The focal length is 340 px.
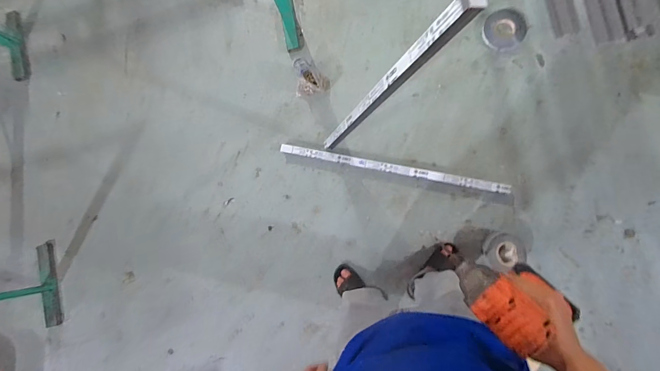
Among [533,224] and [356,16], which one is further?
[356,16]

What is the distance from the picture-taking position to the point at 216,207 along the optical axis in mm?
1503

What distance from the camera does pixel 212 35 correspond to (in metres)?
1.559

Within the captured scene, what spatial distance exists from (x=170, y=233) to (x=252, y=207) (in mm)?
383

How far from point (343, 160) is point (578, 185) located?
36.39 inches

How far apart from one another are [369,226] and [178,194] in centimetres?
86.5

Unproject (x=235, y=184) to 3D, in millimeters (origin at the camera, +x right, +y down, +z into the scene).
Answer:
(-422, -3, 1504)

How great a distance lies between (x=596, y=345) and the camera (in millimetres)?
1206

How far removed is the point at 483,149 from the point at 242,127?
1.043 metres

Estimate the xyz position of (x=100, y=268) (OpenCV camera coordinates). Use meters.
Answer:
(-1.008, 0.364, 1.475)

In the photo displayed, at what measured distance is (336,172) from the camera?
1.451 m

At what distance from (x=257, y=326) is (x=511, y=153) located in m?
1.264

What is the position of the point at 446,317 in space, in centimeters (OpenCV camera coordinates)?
(19.5, 22.2, 56.2)

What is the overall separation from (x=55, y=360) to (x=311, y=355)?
110.3cm

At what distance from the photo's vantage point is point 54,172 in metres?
1.530

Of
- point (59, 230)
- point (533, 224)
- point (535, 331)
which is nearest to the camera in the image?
point (535, 331)

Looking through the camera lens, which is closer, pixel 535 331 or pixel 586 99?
pixel 535 331

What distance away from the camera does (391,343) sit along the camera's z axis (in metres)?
0.540

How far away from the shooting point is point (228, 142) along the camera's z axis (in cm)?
153.3

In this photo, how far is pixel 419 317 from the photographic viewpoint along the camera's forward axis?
582 mm

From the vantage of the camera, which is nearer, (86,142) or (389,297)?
(389,297)

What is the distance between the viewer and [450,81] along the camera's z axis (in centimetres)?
143.3

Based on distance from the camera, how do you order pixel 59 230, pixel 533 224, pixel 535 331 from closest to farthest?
pixel 535 331
pixel 533 224
pixel 59 230
